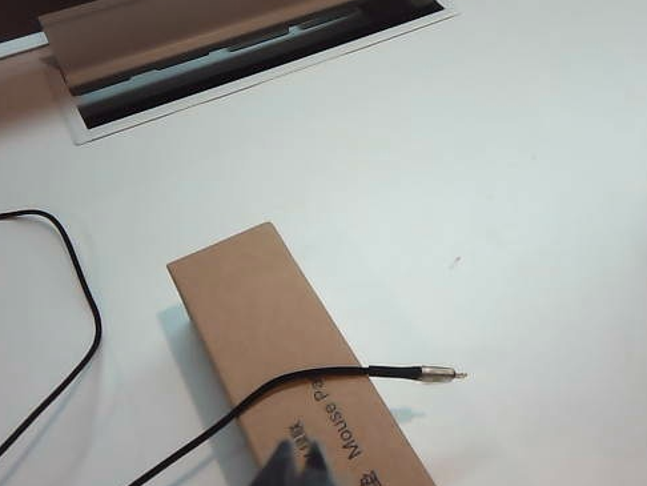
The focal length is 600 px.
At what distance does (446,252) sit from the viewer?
43.4cm

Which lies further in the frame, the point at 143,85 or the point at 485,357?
the point at 143,85

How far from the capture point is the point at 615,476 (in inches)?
13.29

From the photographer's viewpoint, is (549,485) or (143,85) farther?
(143,85)

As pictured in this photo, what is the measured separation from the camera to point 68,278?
1.418 feet

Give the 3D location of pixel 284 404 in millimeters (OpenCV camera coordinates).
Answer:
(-19, 79, 302)

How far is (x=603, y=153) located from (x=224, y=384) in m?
0.362

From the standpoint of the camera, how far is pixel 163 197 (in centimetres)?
47.5

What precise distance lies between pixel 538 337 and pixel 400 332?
0.296ft

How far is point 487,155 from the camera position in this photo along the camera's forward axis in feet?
1.610

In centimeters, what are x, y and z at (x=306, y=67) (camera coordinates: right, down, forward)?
(-1.6, -16.7, 56.9)

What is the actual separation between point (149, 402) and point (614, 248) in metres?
0.333

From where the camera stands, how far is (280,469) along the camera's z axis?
0.090m

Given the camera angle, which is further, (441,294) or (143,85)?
(143,85)

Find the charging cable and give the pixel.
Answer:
(318, 373)

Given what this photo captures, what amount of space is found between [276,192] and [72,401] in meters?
0.200

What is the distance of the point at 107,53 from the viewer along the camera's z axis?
57.9 cm

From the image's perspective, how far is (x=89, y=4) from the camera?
54.5cm
